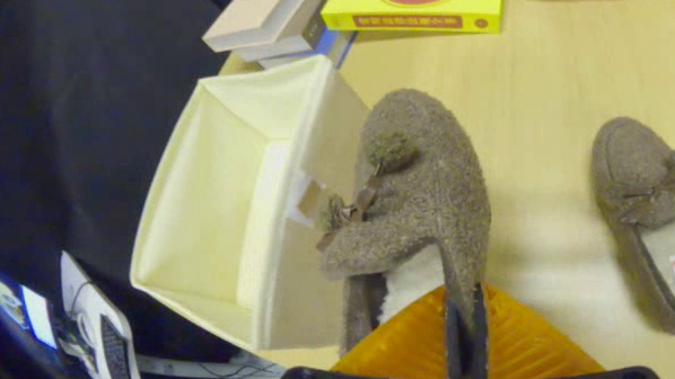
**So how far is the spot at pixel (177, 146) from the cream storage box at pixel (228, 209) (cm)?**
That's roughly 11.4 centimetres.

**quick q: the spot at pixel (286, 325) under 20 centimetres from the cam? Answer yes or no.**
No

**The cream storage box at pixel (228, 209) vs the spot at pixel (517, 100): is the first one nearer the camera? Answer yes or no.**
No

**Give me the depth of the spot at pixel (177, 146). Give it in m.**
It's roughly 0.380 metres from the lens.

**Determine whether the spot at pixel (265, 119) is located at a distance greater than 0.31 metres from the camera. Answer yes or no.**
Yes

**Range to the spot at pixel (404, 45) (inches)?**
Roughly 19.0 inches.

